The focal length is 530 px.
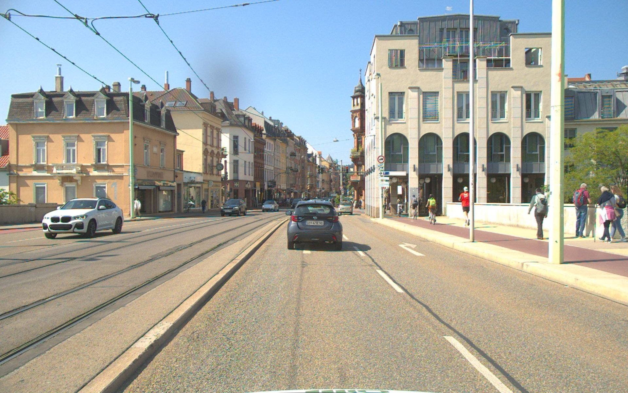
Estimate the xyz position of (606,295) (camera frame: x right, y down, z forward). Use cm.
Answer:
(478, 161, 879)

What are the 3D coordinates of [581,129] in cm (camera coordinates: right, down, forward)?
(2230, -516, 4496)

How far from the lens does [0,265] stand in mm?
12208

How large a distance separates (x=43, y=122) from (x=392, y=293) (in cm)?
4640

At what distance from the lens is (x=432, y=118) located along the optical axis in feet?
147

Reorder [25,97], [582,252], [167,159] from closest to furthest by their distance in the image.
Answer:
[582,252] → [25,97] → [167,159]

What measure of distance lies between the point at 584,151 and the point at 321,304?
34981mm

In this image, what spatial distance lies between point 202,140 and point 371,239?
4851 cm

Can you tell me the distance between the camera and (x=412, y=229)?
81.9ft

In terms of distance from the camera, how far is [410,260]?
1401cm

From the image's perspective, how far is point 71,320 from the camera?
651cm

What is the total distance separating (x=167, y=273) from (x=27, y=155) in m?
43.5

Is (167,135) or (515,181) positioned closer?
(515,181)

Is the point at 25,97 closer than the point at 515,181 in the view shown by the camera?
No

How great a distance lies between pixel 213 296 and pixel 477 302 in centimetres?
415

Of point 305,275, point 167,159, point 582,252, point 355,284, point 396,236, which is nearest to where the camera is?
point 355,284

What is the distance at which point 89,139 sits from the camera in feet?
154

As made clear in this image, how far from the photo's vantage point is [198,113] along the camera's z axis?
65.9 meters

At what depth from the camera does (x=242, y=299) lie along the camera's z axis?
8.24 meters

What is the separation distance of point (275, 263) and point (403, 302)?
5515mm

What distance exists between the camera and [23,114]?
47420mm

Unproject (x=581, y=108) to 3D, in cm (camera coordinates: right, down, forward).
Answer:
(2246, -690, 4524)

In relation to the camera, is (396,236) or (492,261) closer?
(492,261)
